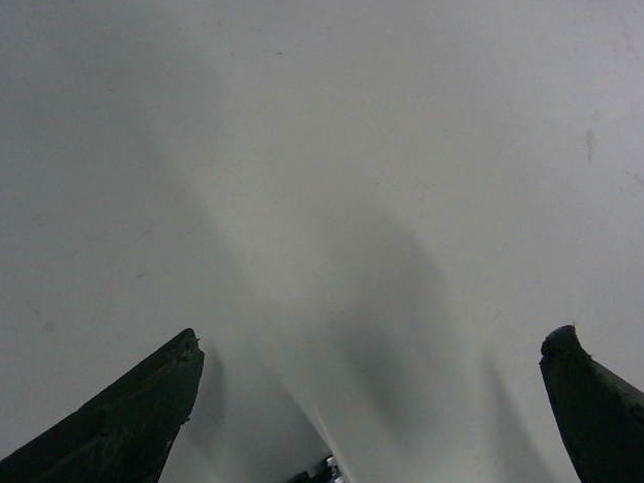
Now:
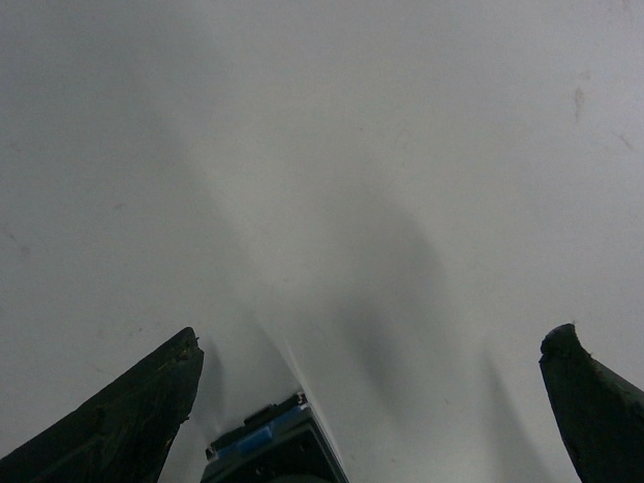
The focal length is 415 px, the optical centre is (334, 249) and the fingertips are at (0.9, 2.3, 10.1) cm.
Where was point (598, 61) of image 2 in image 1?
[607, 102]
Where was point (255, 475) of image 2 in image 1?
out of view
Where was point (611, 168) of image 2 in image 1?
[627, 207]
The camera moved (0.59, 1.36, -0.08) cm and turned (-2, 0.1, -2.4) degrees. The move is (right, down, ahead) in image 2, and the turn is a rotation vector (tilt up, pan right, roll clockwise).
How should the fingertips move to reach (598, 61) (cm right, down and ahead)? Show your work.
Same point in image 1: (607, 102)
Lens distortion: small
With the camera's turn undone = (607, 102) rotated by (2, -0.1, 2.4) degrees = (616, 97)
Shift in y = 97 - 61 = 36 px
Pixels from centre = 97 - 249 = -152 px
Depth = (focal length * move down - pixels from centre * move ahead) / shift = (415 * 1.36 - (-152) * (-0.08)) / 36 = (564.4 - 12.16) / 36 = 552.24 / 36 = 15.3 cm
Right of the camera = (x - centre x) * depth / focal length = (598 - 334) * 15.3 / 415 = 9.7 cm
Down from the camera = (y - centre y) * depth / focal length = (61 - 249) * 15.3 / 415 = -6.9 cm
From the fingertips = (right, down, depth) - fingertips = (9.7, -6.9, 15.3) - (0.9, 2.3, 10.1) = (8.8, -9.2, 5.2) cm
Is that point where the fingertips would close? no
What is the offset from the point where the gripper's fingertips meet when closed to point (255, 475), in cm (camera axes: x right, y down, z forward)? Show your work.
Same point in image 1: out of view, so can't triangulate
Depth by eye ≈ 9.8 cm
Right of the camera = (x - centre x) * depth / focal length = (255 - 334) * 9.8 / 415 = -1.9 cm
Down from the camera = (y - centre y) * depth / focal length = (475 - 249) * 9.8 / 415 = 5.3 cm
From the fingertips = (right, down, depth) - fingertips = (-1.9, 5.3, 9.8) - (0.9, 2.3, 10.1) = (-2.8, 3.0, -0.3) cm
Is that point where the fingertips would close? no
